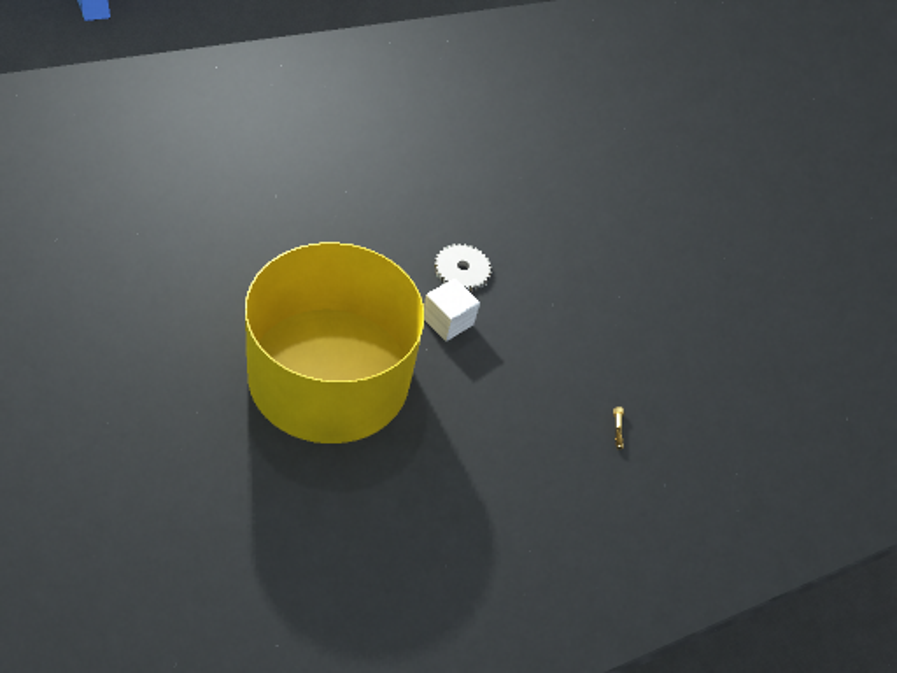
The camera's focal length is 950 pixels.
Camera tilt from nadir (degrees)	38°
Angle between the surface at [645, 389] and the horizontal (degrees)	0°
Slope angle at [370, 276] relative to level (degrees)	90°
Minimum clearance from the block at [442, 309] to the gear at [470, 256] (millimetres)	16 mm
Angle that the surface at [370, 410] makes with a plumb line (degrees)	1°
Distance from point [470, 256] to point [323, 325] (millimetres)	178 mm
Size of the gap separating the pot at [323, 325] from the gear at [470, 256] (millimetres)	88 mm
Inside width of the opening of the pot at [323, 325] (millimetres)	149 mm
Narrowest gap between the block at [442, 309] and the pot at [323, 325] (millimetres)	39 mm
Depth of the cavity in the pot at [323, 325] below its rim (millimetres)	94 mm
